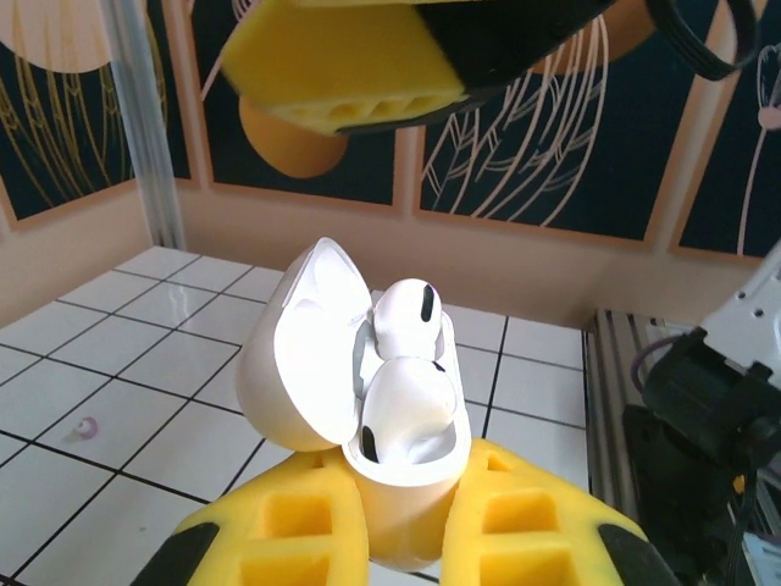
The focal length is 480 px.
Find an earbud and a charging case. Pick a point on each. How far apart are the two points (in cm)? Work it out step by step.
Earbud: at (408, 311), depth ≈ 9.6 cm
Charging case: at (308, 366), depth ≈ 7.5 cm
Difference across the image ≈ 1.8 cm
Depth difference = 9.6 - 7.5 = 2.1 cm
Distance = √(difference across the image² + depth difference²) = √(1.8² + 2.1²) = 2.8 cm
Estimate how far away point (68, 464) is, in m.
0.427
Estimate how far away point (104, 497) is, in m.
0.400
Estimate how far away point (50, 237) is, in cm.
65.9
